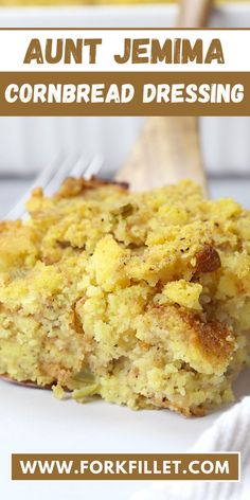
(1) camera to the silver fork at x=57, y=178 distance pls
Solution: 614 millimetres
